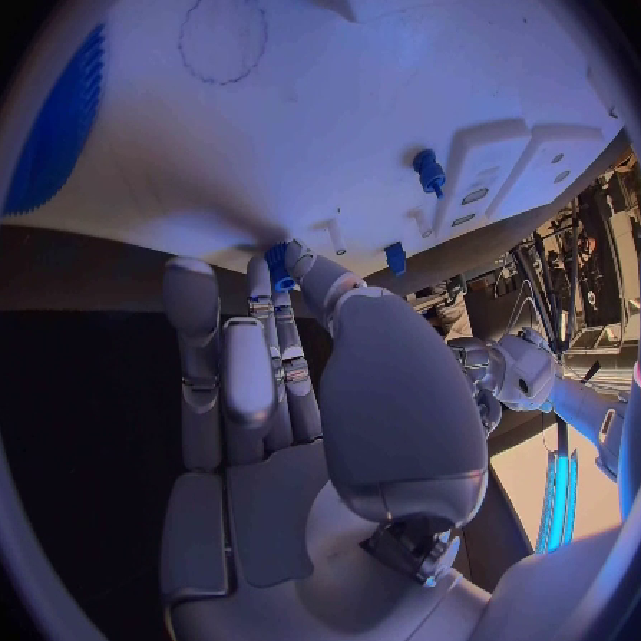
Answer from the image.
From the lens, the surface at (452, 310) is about 1498 mm away.
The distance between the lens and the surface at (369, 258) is 204 mm.
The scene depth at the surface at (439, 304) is 1587 mm.
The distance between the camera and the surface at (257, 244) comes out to 121 mm.
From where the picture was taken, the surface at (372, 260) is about 212 mm away.
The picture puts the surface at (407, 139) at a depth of 72 mm.
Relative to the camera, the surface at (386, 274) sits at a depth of 286 mm.
